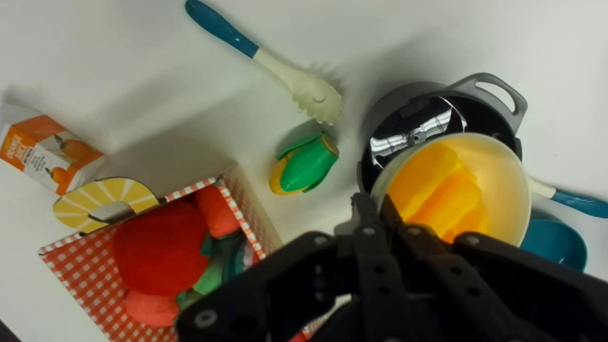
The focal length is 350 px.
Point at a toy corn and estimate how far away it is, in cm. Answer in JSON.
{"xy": [307, 166], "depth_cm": 32.2}
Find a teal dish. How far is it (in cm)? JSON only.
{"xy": [554, 244], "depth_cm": 38.2}
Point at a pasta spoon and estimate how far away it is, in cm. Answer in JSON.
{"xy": [284, 71], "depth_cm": 31.7}
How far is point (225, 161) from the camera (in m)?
0.364
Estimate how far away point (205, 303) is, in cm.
9.2
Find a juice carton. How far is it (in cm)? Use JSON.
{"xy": [47, 151], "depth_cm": 31.9}
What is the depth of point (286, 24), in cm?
30.9
